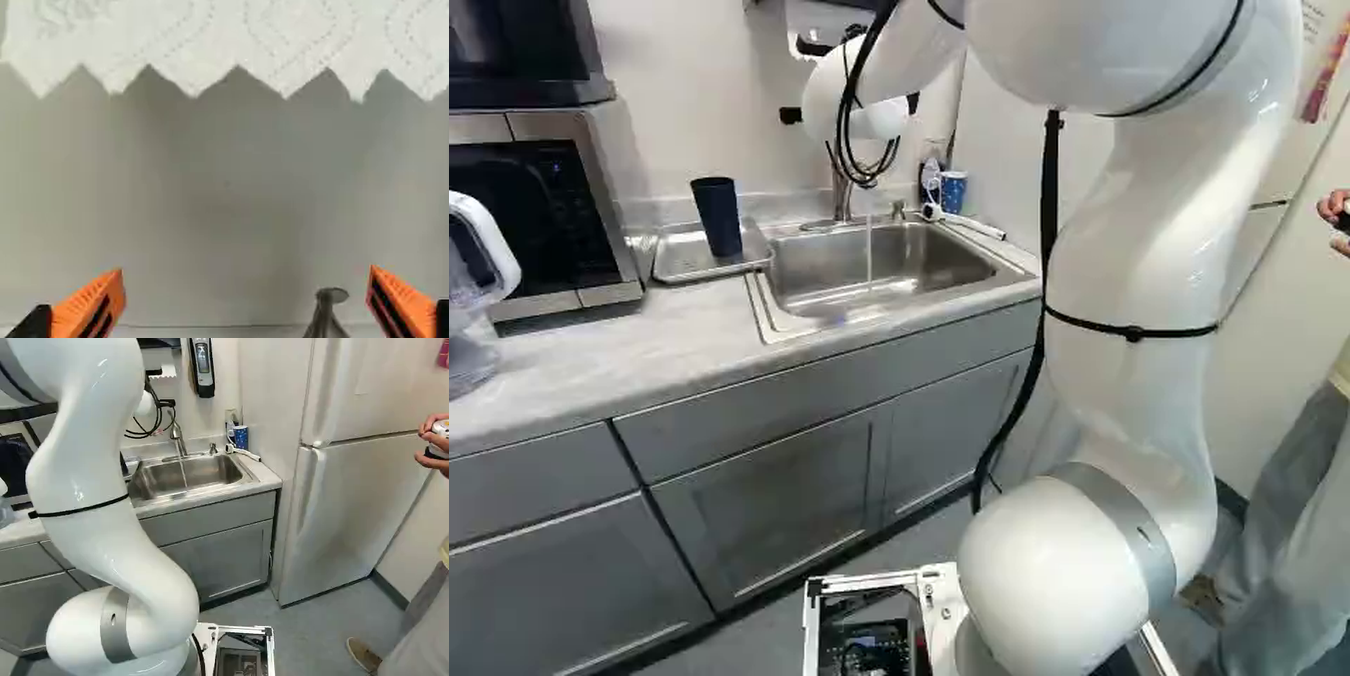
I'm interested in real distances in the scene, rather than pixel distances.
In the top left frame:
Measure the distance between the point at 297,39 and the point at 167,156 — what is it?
24.0 centimetres

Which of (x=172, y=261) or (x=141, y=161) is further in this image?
(x=172, y=261)

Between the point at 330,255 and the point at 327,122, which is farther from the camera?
the point at 330,255

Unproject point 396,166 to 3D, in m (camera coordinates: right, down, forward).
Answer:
(0.176, -0.002, 0.304)

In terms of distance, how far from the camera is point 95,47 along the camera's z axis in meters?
0.089

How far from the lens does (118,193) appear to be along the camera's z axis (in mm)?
330

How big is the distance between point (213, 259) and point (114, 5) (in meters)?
0.302

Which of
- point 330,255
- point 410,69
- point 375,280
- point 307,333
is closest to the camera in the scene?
point 410,69

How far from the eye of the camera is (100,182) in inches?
12.90

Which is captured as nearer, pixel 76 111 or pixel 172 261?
pixel 76 111

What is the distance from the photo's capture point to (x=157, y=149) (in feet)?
1.024

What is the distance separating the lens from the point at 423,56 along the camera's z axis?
0.088 meters

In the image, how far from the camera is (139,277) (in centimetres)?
36.6

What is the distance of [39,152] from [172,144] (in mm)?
135

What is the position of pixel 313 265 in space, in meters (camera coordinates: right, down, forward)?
(0.106, 0.115, 0.349)

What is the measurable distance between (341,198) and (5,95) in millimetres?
342

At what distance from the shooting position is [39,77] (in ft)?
0.286

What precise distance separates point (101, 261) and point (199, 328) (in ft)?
0.498

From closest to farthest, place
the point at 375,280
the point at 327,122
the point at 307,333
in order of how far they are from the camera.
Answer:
1. the point at 375,280
2. the point at 307,333
3. the point at 327,122

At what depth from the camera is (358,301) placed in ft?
1.189

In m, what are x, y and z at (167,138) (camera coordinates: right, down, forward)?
(-0.055, -0.029, 0.307)

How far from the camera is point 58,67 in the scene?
0.088 meters

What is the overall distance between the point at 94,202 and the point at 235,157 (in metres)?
0.160
